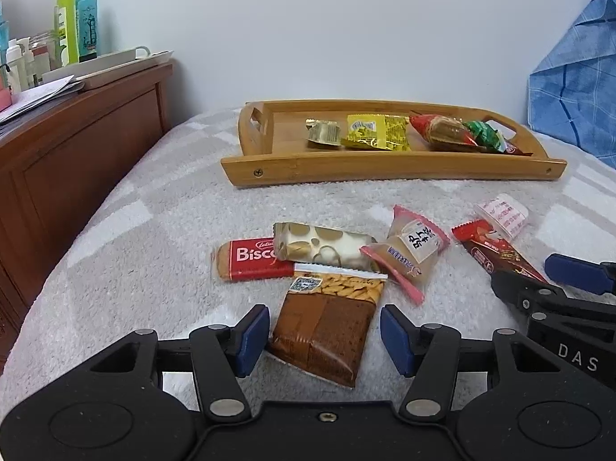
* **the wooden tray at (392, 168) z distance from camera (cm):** 29.8
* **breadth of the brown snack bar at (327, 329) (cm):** 4.2
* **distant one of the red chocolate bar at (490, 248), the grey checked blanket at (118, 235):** grey checked blanket
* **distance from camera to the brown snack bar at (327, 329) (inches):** 5.6
